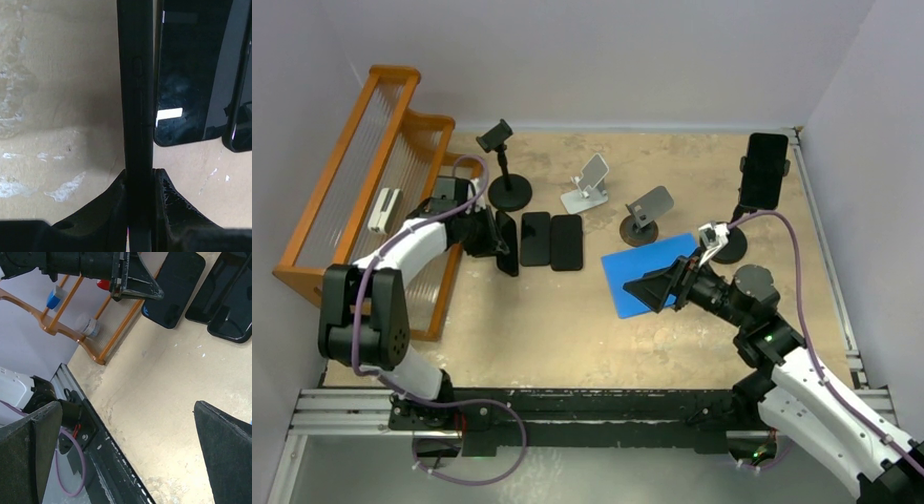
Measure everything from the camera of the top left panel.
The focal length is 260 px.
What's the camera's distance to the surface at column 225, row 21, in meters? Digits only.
0.178
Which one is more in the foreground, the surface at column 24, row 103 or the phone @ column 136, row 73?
phone @ column 136, row 73
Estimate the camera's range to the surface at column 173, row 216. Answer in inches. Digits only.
3.2
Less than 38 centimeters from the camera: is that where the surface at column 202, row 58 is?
yes
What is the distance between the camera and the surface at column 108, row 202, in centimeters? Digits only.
9.7
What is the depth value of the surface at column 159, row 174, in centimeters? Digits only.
13.3
